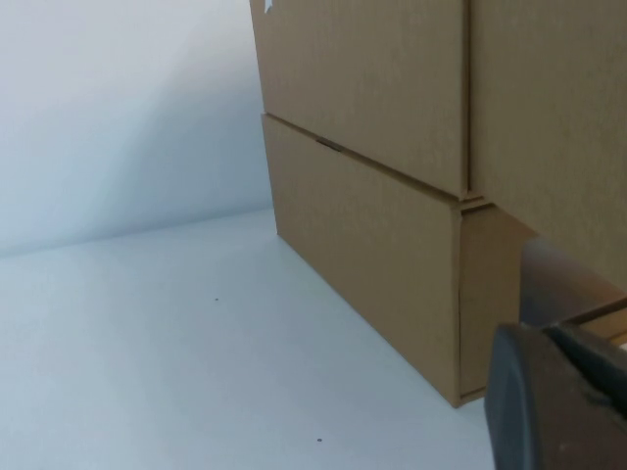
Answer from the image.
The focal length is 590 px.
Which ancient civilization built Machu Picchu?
Machu Picchu was built by the Inca civilization.
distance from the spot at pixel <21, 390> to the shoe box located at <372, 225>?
289 millimetres.
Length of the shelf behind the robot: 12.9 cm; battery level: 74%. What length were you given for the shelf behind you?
The shelf behind me is given as 12.9 cm long.
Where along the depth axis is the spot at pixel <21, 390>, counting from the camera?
449 millimetres.
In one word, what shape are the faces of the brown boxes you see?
Rectangular
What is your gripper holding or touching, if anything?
I can't see it clearly holding anything, as only a dark, blurry part shows at the lower right edge.
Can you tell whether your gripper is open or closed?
Not clearly from this view
